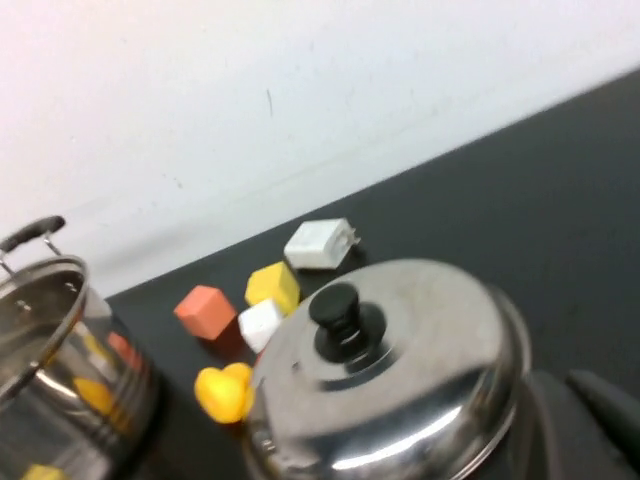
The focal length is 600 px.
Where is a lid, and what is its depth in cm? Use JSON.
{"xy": [400, 371], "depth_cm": 39.0}
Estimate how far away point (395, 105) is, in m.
0.651
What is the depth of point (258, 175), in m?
0.698
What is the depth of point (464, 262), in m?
0.504
